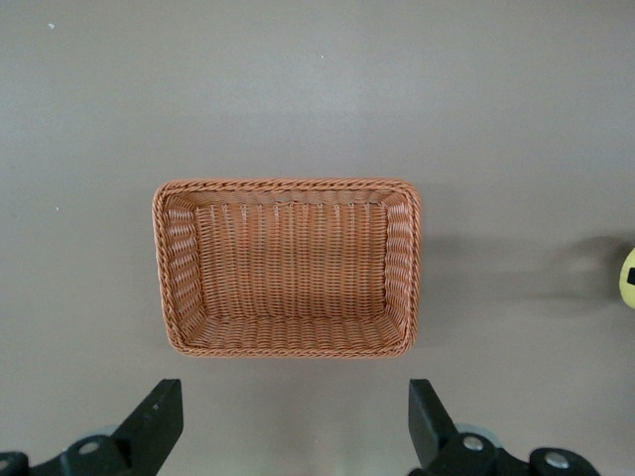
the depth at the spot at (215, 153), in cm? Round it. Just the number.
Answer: 53
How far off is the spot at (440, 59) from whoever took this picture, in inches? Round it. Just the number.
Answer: 20
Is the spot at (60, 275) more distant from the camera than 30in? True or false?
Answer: False.
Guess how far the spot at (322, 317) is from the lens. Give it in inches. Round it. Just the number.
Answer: 23
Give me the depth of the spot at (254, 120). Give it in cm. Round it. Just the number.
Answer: 52
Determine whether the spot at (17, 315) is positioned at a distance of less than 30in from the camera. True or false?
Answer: True.
